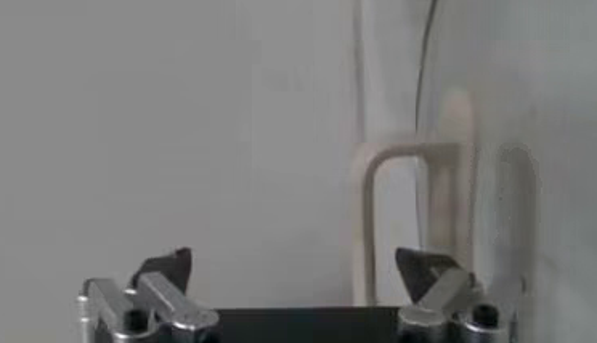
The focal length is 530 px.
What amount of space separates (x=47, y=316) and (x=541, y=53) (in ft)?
2.04

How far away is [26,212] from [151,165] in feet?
0.52

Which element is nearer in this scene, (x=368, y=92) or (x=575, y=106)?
(x=575, y=106)

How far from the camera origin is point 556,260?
211mm

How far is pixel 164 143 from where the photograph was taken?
0.59 metres

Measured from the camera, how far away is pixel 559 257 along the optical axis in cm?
21.0

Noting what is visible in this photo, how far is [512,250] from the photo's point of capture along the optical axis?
0.815ft

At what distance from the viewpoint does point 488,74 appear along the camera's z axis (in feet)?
0.83

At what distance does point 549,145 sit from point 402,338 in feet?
0.33

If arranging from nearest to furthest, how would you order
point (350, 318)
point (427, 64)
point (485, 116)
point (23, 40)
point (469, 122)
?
1. point (350, 318)
2. point (485, 116)
3. point (469, 122)
4. point (427, 64)
5. point (23, 40)

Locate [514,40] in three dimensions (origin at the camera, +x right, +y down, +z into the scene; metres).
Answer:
(0.092, -0.056, 0.227)

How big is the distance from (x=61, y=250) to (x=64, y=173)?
0.308 feet

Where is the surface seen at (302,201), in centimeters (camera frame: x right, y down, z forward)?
(0.3, 3.4, 62.0)

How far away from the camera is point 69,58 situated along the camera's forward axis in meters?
0.56

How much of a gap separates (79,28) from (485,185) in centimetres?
46.6

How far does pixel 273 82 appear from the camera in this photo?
585 mm

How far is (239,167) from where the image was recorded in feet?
1.98

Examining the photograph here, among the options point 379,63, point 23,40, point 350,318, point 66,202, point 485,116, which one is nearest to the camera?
point 350,318

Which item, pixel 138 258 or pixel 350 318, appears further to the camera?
pixel 138 258

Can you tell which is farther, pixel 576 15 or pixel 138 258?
pixel 138 258

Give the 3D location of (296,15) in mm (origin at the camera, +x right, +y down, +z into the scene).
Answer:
(-3, -172, 569)

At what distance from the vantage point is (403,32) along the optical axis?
40.2 cm

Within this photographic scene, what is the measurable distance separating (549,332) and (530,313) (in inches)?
0.69
